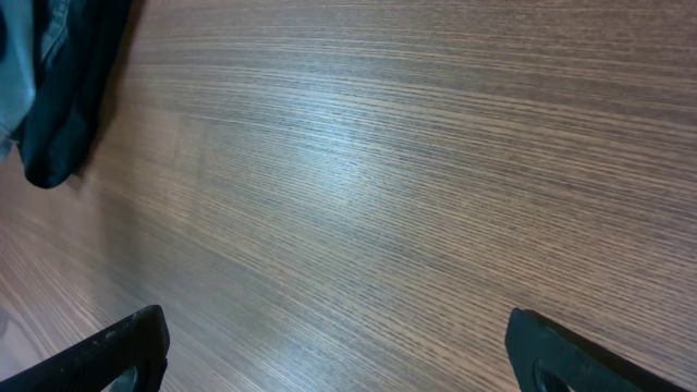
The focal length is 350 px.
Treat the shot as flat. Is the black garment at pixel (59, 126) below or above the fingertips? above
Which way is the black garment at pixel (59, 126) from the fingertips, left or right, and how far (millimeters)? 303 mm to the left
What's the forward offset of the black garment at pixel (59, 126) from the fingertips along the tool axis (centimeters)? 29.1 cm
